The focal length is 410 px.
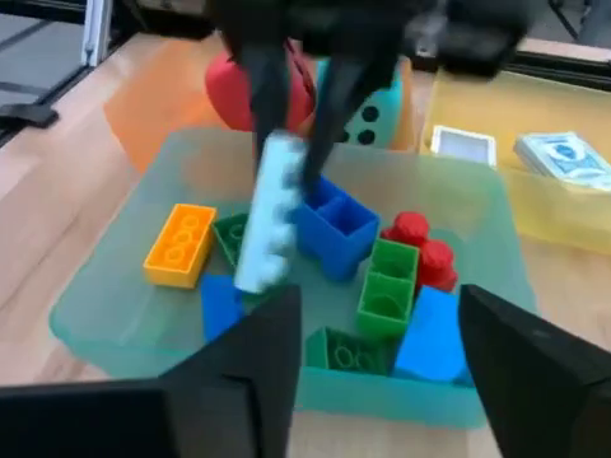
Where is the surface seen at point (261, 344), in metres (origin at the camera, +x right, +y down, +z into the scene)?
(-0.007, 0.020, 0.073)

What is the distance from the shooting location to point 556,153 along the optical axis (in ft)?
1.206

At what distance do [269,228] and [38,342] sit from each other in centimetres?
19.8

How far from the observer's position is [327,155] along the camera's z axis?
17.0cm

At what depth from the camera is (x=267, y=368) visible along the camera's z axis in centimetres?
6.9

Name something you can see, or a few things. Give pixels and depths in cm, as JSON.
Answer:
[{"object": "pale blue-white brick", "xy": [265, 218], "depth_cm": 16.3}]

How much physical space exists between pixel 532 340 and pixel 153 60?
42.0 centimetres

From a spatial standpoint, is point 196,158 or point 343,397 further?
point 196,158

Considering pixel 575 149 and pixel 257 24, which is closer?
pixel 257 24

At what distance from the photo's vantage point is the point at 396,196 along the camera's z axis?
1.094ft

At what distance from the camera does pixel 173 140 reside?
1.036 feet

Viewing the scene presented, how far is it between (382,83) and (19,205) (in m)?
0.316

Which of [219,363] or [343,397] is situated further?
[343,397]

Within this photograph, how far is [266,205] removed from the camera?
16.2 cm

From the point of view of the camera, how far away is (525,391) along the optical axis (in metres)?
0.070

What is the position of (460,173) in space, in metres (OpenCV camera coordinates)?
(0.120, -0.043, 0.310)

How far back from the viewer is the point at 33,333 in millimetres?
275

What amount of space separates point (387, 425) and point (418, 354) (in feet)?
0.151
